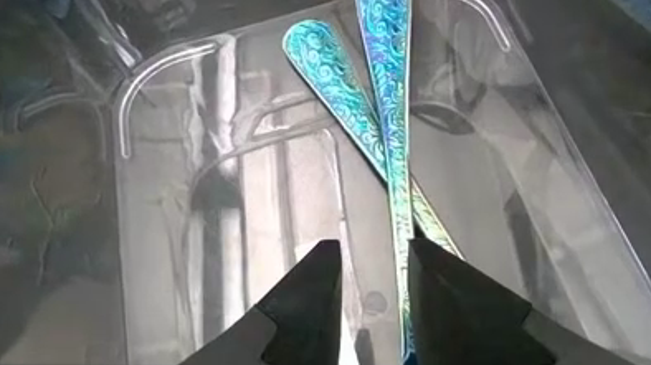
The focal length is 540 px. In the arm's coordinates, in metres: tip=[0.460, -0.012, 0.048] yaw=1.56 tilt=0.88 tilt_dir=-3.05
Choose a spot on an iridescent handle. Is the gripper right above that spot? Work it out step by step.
Iridescent handle: at (387, 113)
Spot straight below the gripper: (379, 321)
Gap right in the picture ≈ 0.006 m
Gap up in the picture ≈ 0.062 m
Picture right, in the arm's axes = (cos(yaw), sin(yaw)) = (cos(1.56), sin(1.56)) = (0.011, 1.000)
Picture up, in the arm's axes = (-sin(yaw), cos(yaw)) = (-1.000, 0.011)
Move = gap right · picture right + gap up · picture up = 0.006 · (0.011, 1.000) + 0.062 · (-1.000, 0.011) = (-0.062, 0.007) m
Goal = tip + move = (0.460, -0.012) + (-0.062, 0.007) = (0.398, -0.005) m
Length of the move = √((-0.062)² + 0.007²) = 0.062 m
Lined up (within 0.02 m)? 0.062 ≥ 0.02, so no
